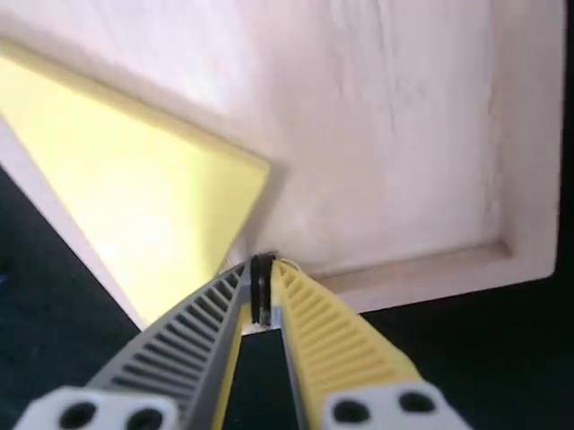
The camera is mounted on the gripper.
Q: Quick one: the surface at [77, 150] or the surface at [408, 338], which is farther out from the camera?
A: The surface at [408, 338] lies farther out.
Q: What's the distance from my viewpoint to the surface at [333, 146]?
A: Close to 9.4 cm.
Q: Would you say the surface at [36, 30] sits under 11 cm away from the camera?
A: yes
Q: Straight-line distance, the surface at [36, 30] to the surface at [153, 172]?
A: Just about 3.6 cm.
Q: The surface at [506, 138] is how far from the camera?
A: 9.1 cm, roughly.
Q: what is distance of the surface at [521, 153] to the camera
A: Somewhere near 9.2 cm.
